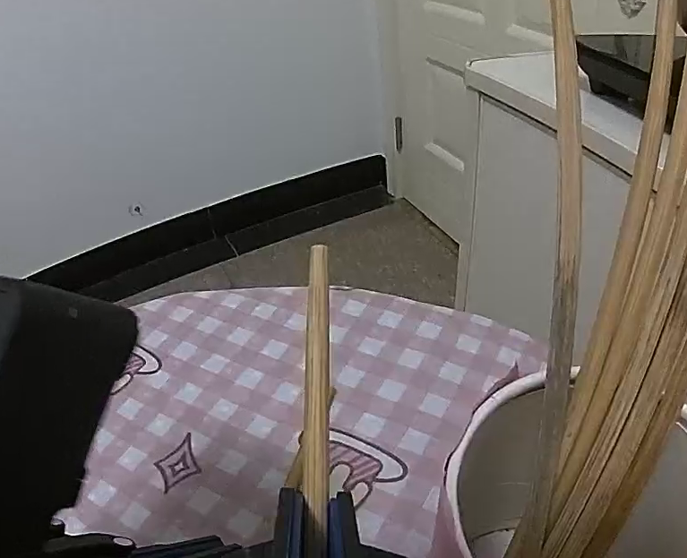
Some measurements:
The distance from the camera to point (60, 15) is 115 centimeters.
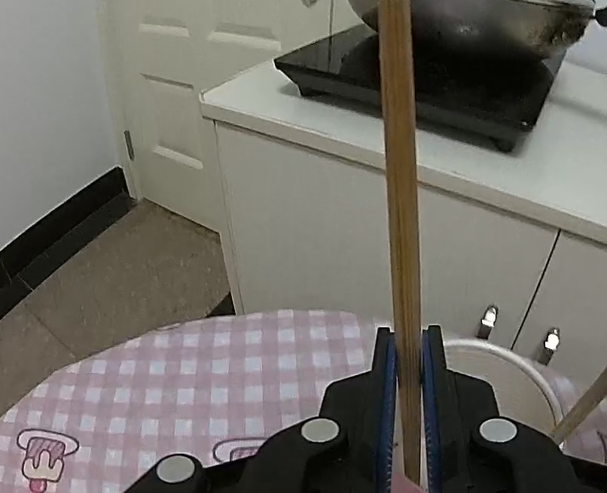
The distance from the camera to point (379, 92) is 43 centimeters.
